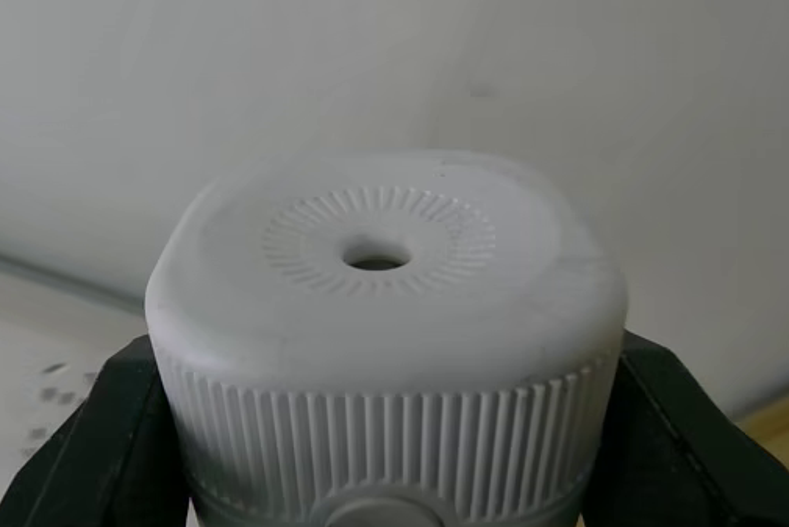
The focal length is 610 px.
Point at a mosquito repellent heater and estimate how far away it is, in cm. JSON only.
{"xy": [382, 343], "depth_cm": 6.1}
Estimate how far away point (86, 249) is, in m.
0.215
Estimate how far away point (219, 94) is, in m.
0.172
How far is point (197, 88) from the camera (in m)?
0.171
